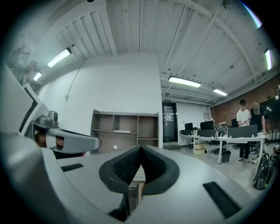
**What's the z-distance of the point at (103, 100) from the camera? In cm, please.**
93.7 centimetres

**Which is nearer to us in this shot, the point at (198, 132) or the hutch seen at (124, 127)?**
The hutch seen at (124, 127)

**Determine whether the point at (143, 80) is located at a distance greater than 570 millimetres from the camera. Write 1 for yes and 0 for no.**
1

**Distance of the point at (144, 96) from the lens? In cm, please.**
98.9 centimetres

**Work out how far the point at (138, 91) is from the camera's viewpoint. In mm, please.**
1000 millimetres

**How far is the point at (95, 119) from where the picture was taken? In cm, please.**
81.2 centimetres

